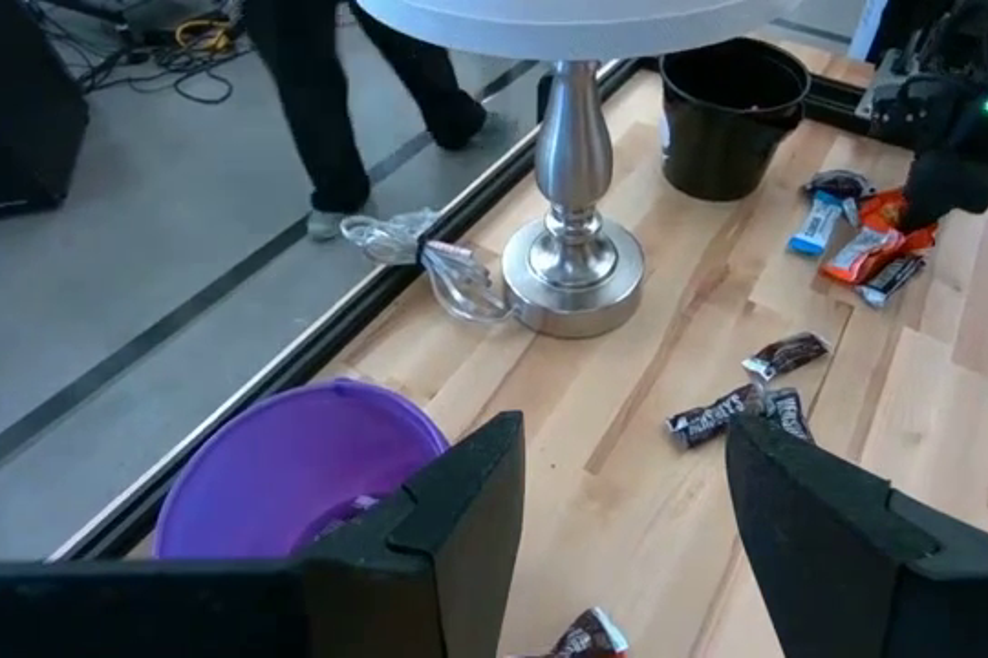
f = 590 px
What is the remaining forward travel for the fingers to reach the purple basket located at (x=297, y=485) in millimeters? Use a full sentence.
The axial distance from the jaws to the purple basket located at (x=297, y=485) is 226 millimeters.

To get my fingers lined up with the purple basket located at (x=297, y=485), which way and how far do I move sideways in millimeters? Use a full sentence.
With respect to the gripper tips, the lateral displacement of the purple basket located at (x=297, y=485) is 189 millimeters left.

